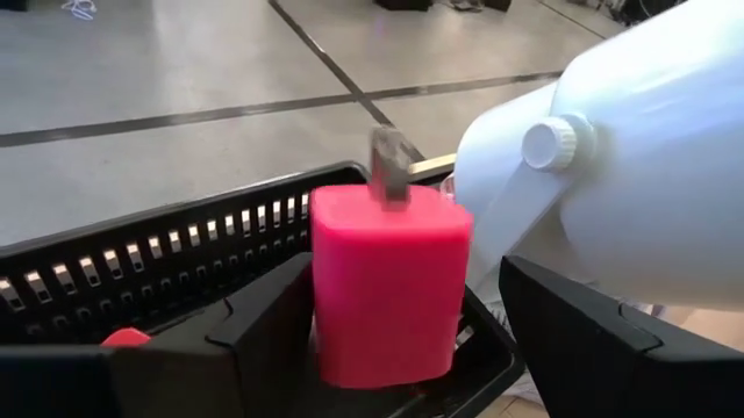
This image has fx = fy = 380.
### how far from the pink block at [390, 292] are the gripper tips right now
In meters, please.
The gap between the jaw tips and the pink block at [390, 292] is about 0.025 m.

